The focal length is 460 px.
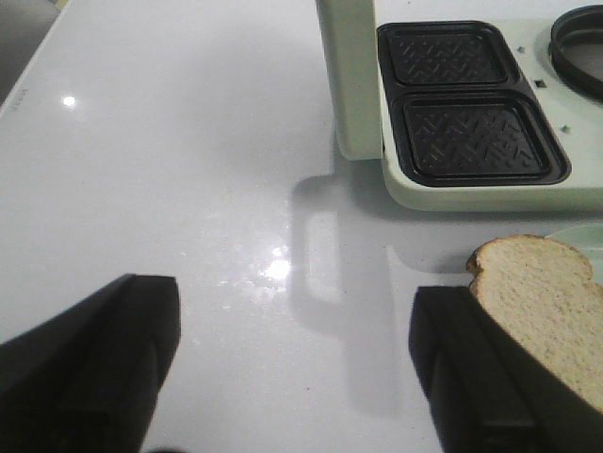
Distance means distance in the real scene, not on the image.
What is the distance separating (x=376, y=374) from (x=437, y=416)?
0.264 m

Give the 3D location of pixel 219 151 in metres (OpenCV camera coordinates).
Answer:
(-0.088, -0.057, 0.490)

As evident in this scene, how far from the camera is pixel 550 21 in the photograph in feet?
1.694

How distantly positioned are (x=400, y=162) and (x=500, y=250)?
0.341 feet

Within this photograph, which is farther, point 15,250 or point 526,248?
point 15,250

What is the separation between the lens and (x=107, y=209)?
442 mm

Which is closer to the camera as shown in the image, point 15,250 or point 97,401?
point 97,401

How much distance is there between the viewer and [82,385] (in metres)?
0.075

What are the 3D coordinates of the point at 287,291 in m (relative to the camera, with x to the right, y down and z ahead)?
(-0.012, 0.071, 0.384)

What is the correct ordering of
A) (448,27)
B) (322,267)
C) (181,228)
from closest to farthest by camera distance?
(322,267) → (181,228) → (448,27)

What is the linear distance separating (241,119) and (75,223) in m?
0.203

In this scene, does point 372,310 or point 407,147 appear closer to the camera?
point 372,310

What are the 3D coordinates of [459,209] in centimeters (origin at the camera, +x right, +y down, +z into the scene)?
(13.4, 0.4, 39.6)

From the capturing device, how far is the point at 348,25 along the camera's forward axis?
10.26 inches

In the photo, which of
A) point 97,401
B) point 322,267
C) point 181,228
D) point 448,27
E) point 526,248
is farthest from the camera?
point 448,27

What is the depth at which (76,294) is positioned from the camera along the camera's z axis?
1.263 ft

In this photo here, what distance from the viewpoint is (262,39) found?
627mm

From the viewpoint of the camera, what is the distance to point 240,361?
1.140 feet

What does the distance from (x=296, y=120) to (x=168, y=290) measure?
430mm

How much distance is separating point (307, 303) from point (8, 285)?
0.824 ft

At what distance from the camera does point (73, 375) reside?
77 mm

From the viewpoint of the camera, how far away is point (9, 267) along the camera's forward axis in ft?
1.320

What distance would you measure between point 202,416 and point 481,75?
0.396 meters
